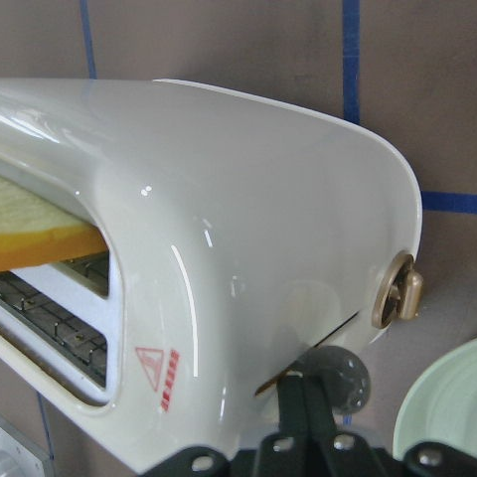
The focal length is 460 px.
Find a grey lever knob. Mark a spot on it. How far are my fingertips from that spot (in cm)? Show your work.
Where the fingertips would meet: at (301, 408), depth ≈ 16.0 cm
Grey lever knob: at (345, 380), depth ≈ 15.4 cm
Ahead = object depth - fingertip depth = 15.4 - 16.0 = -0.6 cm
Right of the fingertips ≈ 1.4 cm
Down from the fingertips ≈ -1.2 cm
Straight-line distance = √(ahead² + right² + down²) = √((-0.6)² + 1.4² + (-1.2)²) = 1.9 cm
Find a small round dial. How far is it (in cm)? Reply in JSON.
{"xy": [398, 289], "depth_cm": 21.6}
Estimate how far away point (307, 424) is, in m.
0.124
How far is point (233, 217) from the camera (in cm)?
14.1
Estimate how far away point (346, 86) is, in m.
0.259
